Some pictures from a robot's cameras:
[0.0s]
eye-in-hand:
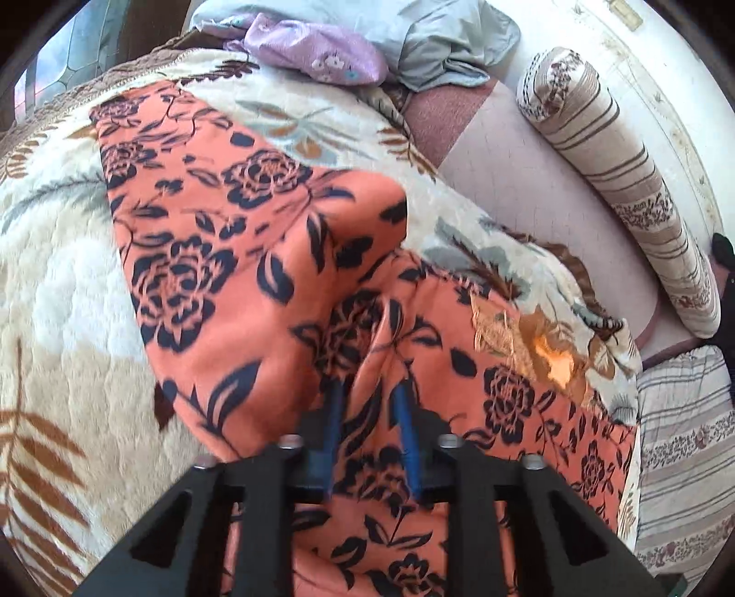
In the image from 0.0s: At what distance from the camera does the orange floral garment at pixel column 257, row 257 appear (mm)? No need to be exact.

Roughly 122 millimeters from the viewpoint.

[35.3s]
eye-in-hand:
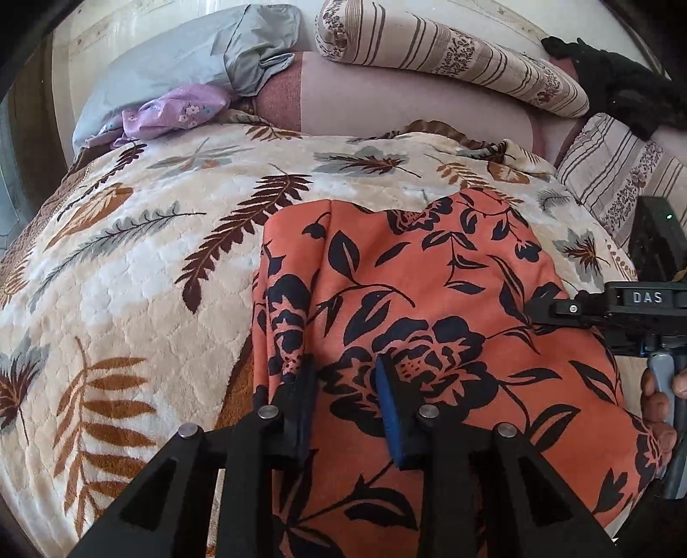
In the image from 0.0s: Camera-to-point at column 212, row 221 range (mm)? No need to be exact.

I'd estimate 156 millimeters.

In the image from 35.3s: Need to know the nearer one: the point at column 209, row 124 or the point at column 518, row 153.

The point at column 209, row 124 is closer.

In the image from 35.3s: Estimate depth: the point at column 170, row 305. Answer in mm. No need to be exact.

Roughly 162 millimeters from the viewpoint.

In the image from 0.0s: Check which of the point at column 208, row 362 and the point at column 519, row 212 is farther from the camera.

The point at column 519, row 212, I'd say.

